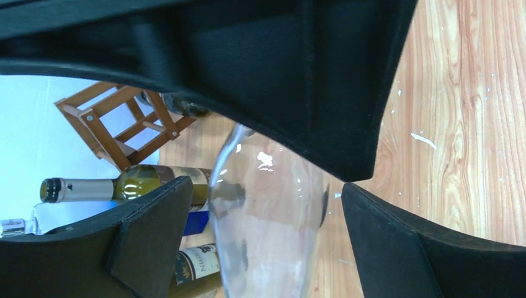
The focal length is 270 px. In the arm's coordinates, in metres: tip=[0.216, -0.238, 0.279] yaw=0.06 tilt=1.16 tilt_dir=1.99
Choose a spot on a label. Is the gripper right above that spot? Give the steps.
Label: pixel (196, 262)
Spot straight below the gripper: (392, 192)
Error right in the image ~ -0.252 m
Error up in the image ~ -0.108 m
Image right, in the arm's axes = (cos(yaw), sin(yaw)) = (cos(0.06), sin(0.06)) = (0.998, 0.060)
Image up, in the arm's axes = (-sin(yaw), cos(yaw)) = (-0.060, 0.998)
Move = error right * image right + error up * image up = -0.252 * (0.998, 0.060) + (-0.108) * (-0.060, 0.998) = (-0.245, -0.123) m
Target = tip + move = (0.216, -0.238) + (-0.245, -0.123) = (-0.029, -0.361) m
Length of the move = sqrt((-0.245)**2 + (-0.123)**2) = 0.274 m
Lined up (within 0.02 m)? 0.274 >= 0.02, so no
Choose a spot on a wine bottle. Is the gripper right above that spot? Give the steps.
Wine bottle: pixel (196, 279)
Spot straight below the gripper: (392, 192)
Error right in the image ~ -0.244 m
Error up in the image ~ -0.130 m
Image right, in the arm's axes = (cos(yaw), sin(yaw)) = (cos(0.06), sin(0.06)) = (0.998, 0.060)
Image up, in the arm's axes = (-sin(yaw), cos(yaw)) = (-0.060, 0.998)
Move = error right * image right + error up * image up = -0.244 * (0.998, 0.060) + (-0.130) * (-0.060, 0.998) = (-0.236, -0.144) m
Target = tip + move = (0.216, -0.238) + (-0.236, -0.144) = (-0.020, -0.382) m
Length of the move = sqrt((-0.236)**2 + (-0.144)**2) = 0.276 m
Lined up (within 0.02 m)? 0.276 >= 0.02, so no
